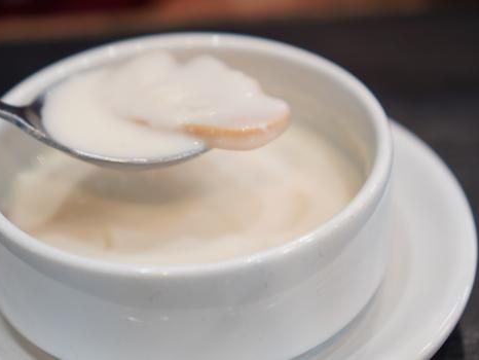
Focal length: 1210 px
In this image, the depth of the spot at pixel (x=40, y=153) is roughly 0.32 metres.
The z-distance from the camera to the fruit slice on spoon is 0.30 metres.
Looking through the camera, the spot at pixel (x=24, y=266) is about 0.26 metres away.
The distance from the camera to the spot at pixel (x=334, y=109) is 0.31 metres.
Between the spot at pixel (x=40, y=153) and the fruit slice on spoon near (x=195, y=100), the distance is 0.05 metres.
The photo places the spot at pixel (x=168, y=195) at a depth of 0.30 metres.
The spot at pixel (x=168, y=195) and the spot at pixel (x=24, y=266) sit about 0.05 metres from each other.
